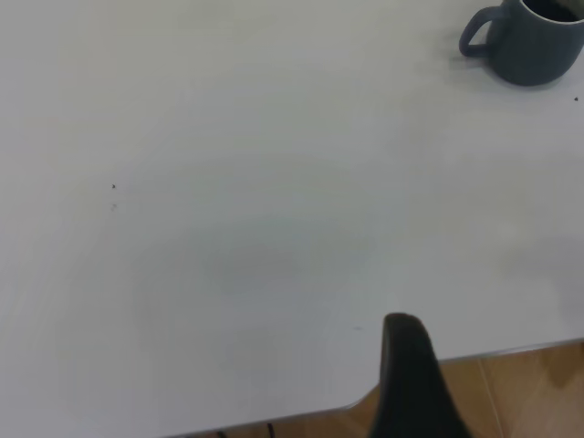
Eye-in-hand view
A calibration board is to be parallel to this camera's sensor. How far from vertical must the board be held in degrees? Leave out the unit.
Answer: 63
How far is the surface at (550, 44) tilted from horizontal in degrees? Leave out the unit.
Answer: 89
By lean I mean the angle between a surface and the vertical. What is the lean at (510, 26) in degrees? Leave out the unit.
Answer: 1
